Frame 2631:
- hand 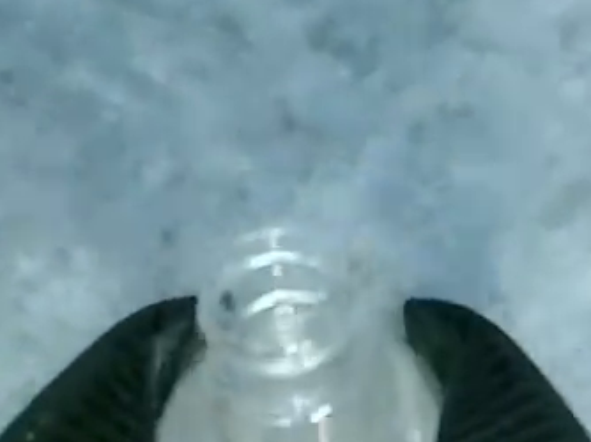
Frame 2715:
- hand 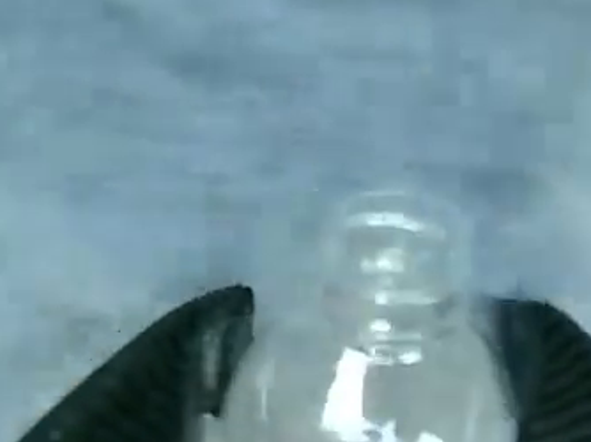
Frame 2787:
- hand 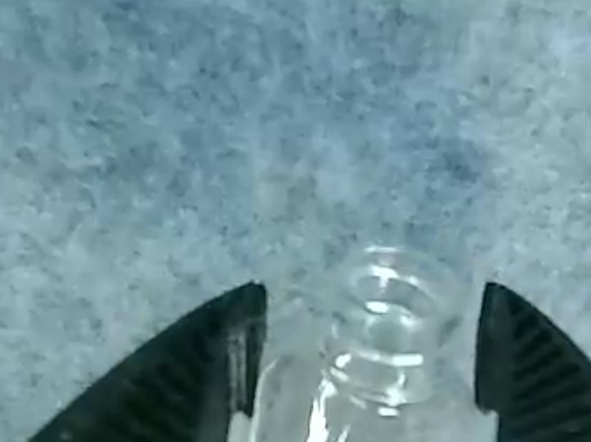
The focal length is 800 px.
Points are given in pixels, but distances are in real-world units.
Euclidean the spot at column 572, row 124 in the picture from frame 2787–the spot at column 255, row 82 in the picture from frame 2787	0.048 m
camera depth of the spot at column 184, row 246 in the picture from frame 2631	0.120 m
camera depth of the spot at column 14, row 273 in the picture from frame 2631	0.129 m
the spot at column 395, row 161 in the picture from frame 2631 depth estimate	0.106 m
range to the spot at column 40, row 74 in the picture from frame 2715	0.108 m
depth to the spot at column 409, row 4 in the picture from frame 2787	0.110 m
